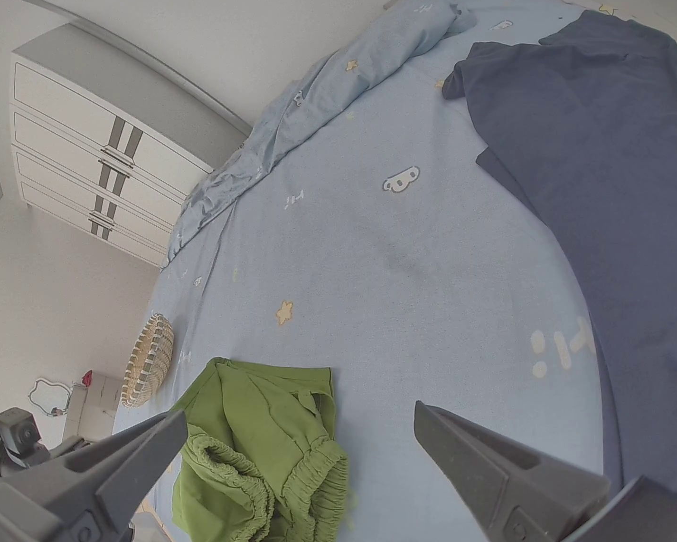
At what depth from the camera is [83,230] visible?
1587 mm

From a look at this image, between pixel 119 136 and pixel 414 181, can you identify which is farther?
pixel 119 136

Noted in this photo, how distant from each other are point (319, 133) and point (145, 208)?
1.640m

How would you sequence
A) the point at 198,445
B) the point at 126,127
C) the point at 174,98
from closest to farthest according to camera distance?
the point at 198,445 → the point at 126,127 → the point at 174,98

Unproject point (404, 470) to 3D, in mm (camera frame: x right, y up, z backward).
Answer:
(57, -150, -155)

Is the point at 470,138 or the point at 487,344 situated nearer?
the point at 487,344

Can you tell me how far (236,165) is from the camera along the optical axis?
0.717m

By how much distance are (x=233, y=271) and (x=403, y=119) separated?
1.446ft

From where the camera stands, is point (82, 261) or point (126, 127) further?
point (82, 261)

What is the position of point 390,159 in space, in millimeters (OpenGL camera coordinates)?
(76, 158, -341)

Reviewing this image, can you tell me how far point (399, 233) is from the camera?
0.895ft

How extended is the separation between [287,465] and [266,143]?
73.1 cm

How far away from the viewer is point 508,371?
15.1 centimetres

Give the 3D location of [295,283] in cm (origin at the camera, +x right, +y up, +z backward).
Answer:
(-6.1, -1.7, -34.8)

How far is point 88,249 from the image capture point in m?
1.670

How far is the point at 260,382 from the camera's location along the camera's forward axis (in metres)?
0.261

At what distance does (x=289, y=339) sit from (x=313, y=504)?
0.625 ft

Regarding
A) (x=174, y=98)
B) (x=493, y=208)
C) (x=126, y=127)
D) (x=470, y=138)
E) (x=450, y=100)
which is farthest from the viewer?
(x=174, y=98)

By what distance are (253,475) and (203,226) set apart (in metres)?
0.930

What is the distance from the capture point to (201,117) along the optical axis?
127.6 cm

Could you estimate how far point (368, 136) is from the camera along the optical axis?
40.6 centimetres

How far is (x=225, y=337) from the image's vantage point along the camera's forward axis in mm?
405

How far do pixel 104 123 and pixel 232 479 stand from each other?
1.712m
